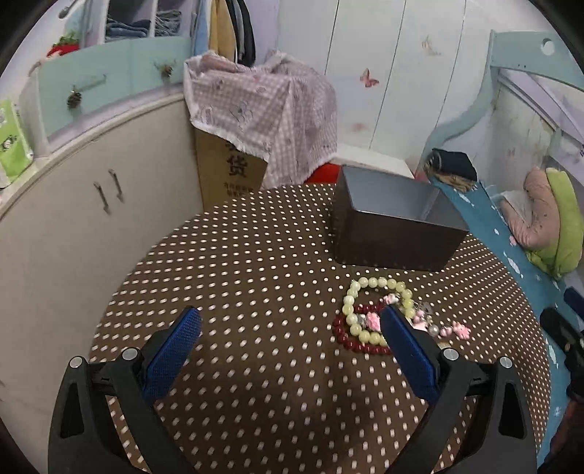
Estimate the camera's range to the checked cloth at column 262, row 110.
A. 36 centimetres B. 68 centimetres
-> B. 68 centimetres
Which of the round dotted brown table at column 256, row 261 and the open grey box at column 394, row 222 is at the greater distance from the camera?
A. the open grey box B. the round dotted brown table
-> B. the round dotted brown table
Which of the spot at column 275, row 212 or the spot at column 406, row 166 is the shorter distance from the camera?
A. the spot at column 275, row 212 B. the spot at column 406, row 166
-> A. the spot at column 275, row 212
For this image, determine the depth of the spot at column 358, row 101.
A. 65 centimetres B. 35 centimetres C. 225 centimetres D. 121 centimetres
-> D. 121 centimetres
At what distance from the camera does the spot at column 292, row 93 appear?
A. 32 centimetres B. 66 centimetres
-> B. 66 centimetres
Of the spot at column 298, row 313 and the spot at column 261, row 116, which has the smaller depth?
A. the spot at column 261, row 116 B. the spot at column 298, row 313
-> B. the spot at column 298, row 313
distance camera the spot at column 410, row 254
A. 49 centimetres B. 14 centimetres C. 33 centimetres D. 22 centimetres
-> D. 22 centimetres
